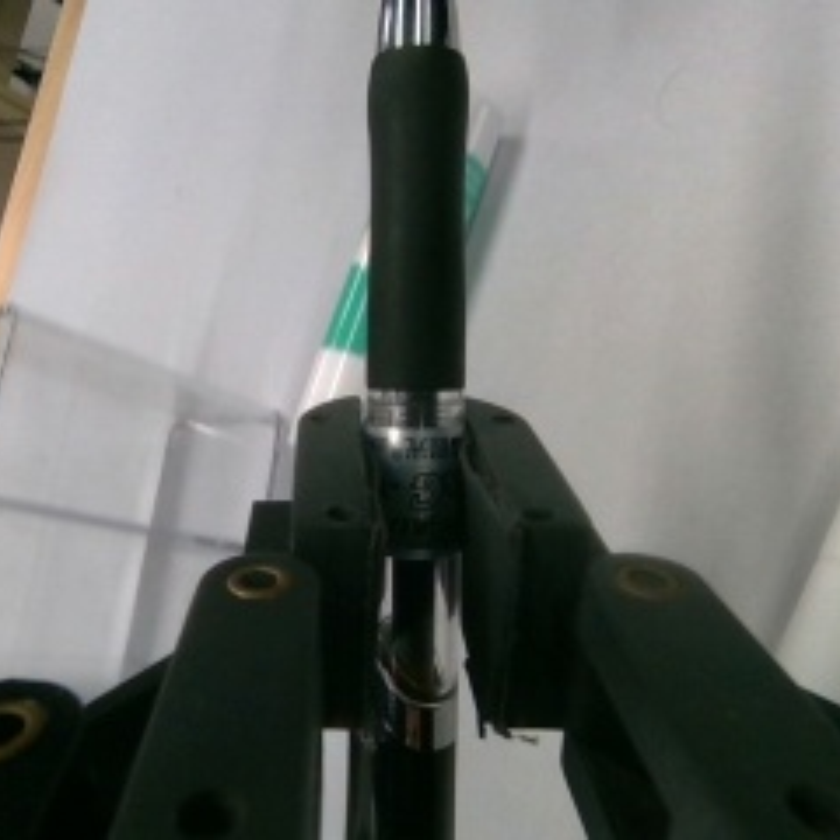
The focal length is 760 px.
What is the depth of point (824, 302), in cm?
13.9
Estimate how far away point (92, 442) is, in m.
0.225
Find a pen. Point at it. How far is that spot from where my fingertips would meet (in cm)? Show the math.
Where the fingertips would meet: pixel (391, 470), depth: about 11.4 cm
Pen: pixel (421, 85), depth: about 8.2 cm
Forward = object depth - fingertip depth = 8.2 - 11.4 = -3.2 cm
Right of the fingertips: about 0.1 cm
Down from the fingertips: about -4.3 cm
Straight-line distance = sqrt(forward^2 + right^2 + down^2) = sqrt((-3.2)^2 + 0.1^2 + (-4.3)^2) = 5.4 cm
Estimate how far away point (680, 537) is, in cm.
14.5
